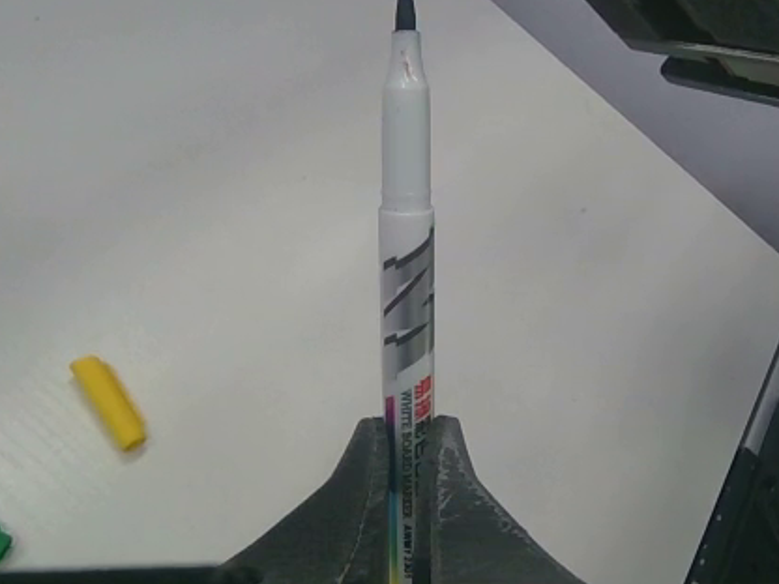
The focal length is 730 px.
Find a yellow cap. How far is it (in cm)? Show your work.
Pixel: (100, 384)
Endpoints: (84, 357), (137, 446)
Span in pixels = sqrt((137 - 84)^2 + (446 - 357)^2) = 104 px
Physical span ≈ 4.2 cm
Distance = focal length * physical span / span in pixels = 730 * 4.2 / 104 = 29.5 cm
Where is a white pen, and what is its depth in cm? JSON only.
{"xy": [409, 216], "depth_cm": 12.2}
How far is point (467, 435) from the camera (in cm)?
36.6
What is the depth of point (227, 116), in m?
0.407
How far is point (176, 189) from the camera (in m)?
0.367
